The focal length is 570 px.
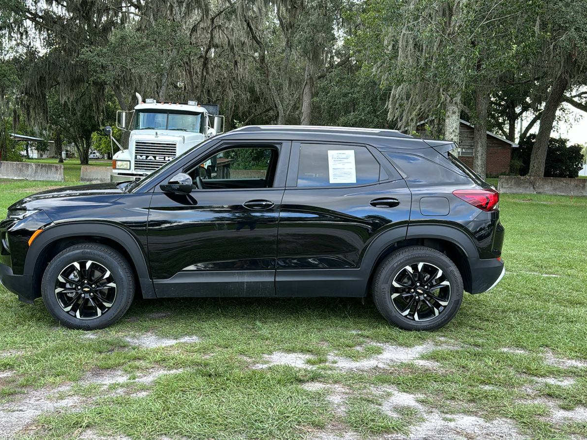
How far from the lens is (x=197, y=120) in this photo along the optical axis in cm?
1647

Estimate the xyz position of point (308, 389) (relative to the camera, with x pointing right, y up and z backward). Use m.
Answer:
(0.10, -1.13, -3.77)

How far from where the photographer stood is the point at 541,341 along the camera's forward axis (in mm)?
4916

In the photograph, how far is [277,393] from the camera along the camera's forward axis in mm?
3656

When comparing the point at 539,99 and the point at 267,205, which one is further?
the point at 539,99

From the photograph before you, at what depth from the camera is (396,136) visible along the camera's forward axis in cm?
527

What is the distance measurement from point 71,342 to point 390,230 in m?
2.82

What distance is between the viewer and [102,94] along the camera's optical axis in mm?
30874

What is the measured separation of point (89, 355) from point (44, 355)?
1.09 feet

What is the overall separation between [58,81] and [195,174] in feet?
90.0

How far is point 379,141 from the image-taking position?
5.20m

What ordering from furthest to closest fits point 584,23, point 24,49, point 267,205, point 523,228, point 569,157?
1. point 569,157
2. point 24,49
3. point 584,23
4. point 523,228
5. point 267,205

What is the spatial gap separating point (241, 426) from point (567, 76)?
22963 millimetres

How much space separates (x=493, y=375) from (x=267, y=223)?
2.10m

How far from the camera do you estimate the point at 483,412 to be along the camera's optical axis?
11.7 feet

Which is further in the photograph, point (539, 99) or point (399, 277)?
point (539, 99)

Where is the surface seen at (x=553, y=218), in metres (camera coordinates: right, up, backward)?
(6.63, 0.04, -14.98)

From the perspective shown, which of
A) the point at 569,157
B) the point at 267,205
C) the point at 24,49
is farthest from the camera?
the point at 569,157

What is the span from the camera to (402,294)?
504cm

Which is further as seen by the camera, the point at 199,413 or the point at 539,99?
the point at 539,99

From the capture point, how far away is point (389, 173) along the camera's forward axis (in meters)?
5.10

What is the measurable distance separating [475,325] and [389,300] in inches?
36.6

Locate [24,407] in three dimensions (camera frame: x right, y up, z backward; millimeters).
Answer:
(-1632, -1141, -3332)
